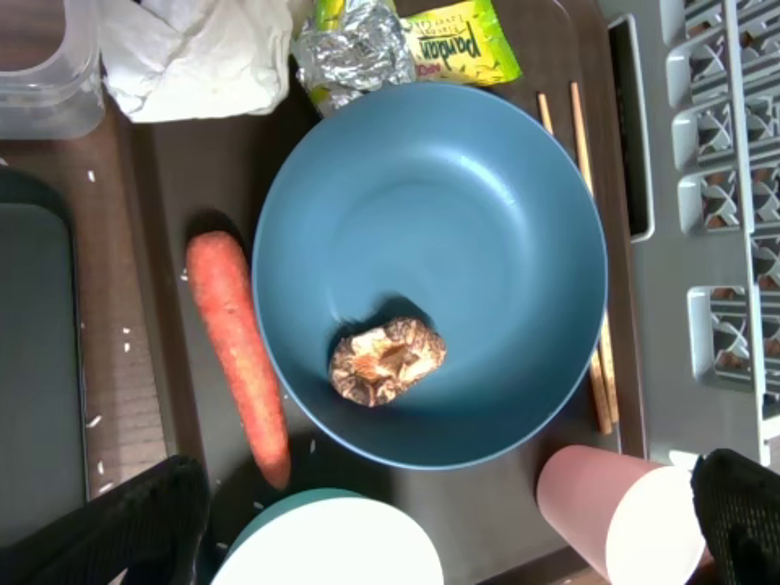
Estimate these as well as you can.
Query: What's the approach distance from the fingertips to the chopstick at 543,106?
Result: Roughly 11.8 in.
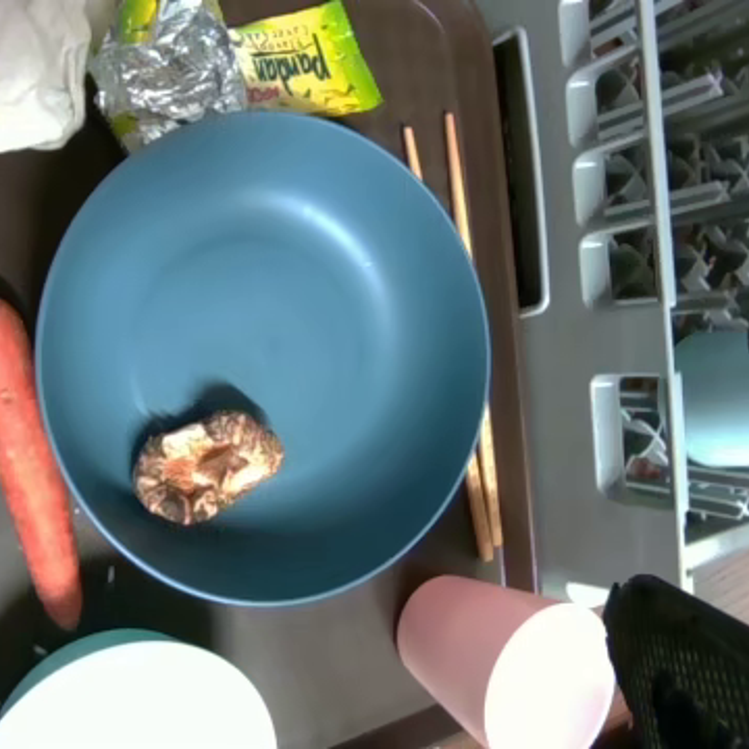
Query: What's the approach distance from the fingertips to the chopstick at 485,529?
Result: Roughly 9.0 in.
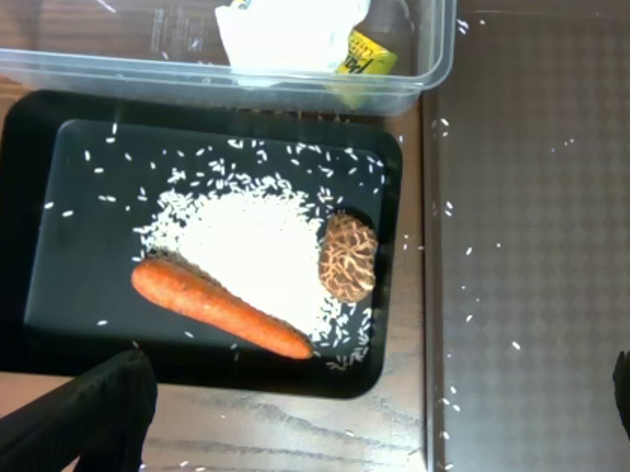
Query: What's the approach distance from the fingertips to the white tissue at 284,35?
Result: Roughly 11.2 in.
